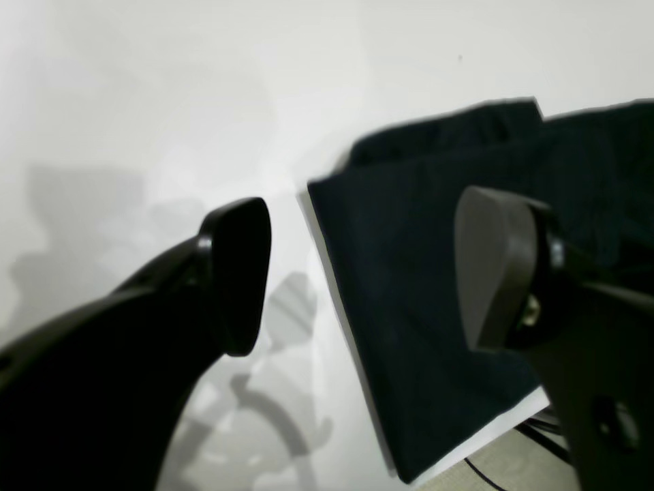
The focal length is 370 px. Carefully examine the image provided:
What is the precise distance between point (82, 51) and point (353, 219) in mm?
174

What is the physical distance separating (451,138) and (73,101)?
237mm

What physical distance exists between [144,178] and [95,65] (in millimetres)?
66

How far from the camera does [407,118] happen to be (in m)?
0.266

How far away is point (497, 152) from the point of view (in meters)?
0.284

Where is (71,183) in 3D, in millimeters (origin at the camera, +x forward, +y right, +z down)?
(210, -132, -32)

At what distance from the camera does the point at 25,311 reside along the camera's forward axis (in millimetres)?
200

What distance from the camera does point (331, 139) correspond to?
0.249 meters

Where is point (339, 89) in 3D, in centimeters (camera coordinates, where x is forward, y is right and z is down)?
(25.4, 0.9, -10.6)

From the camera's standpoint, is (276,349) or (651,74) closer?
(276,349)

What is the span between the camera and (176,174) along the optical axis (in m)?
0.224

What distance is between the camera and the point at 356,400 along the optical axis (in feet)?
0.784

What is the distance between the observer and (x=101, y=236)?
21.1cm

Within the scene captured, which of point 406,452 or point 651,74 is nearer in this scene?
point 406,452

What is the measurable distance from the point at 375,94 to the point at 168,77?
0.428 feet

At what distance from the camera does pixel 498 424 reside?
271 mm

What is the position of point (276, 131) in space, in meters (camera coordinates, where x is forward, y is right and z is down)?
(0.241, -0.031, -0.072)

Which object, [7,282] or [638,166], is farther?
[638,166]

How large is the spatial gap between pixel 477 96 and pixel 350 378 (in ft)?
0.773

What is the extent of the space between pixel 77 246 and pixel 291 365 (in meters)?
0.132

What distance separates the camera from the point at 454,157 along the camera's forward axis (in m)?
0.271
